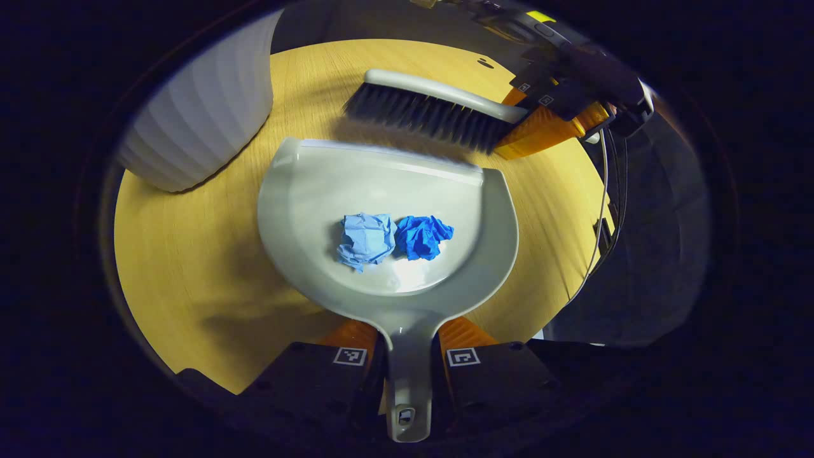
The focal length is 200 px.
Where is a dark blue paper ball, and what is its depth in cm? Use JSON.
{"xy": [421, 236], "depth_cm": 14.1}
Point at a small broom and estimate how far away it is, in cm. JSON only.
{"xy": [432, 105], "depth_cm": 12.6}
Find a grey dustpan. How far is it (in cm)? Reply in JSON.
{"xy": [317, 210], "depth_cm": 14.2}
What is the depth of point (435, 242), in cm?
14.7
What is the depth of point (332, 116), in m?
0.17
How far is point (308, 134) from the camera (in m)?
0.16
